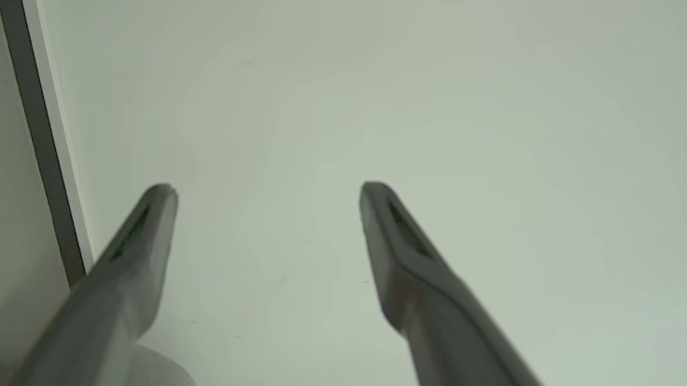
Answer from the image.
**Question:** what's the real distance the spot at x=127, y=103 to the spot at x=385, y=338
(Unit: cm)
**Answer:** About 67.6 cm, straight-line.

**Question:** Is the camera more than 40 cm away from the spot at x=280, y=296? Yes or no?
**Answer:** Yes

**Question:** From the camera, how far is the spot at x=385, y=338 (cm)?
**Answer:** 97.1 cm.

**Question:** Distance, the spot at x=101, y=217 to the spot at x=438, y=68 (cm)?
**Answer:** It comes to 64.1 cm.

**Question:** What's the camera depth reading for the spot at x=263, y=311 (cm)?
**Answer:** Around 92.6 cm.

